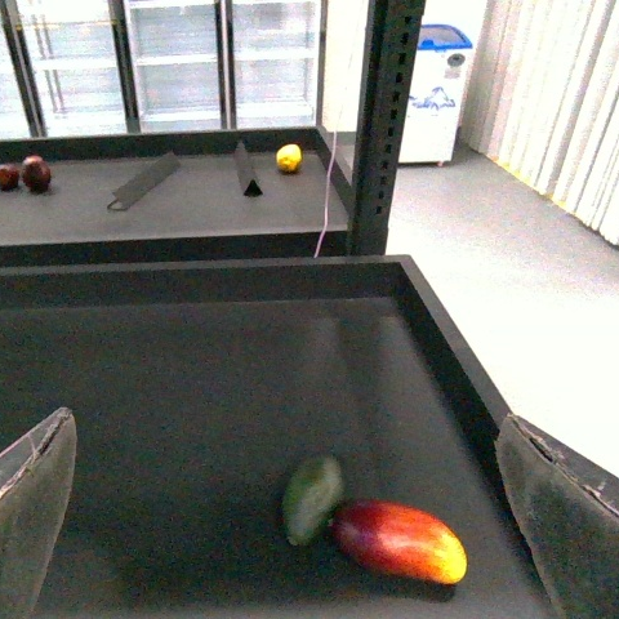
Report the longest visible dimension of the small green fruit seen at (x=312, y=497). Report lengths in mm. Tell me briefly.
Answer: It's 95 mm long.
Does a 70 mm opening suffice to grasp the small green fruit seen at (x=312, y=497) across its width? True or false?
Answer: true
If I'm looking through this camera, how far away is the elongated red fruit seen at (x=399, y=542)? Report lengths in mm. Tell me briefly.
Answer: 459 mm, roughly.
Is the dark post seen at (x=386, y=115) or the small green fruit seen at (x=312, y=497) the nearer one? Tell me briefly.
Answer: The small green fruit, it seems.
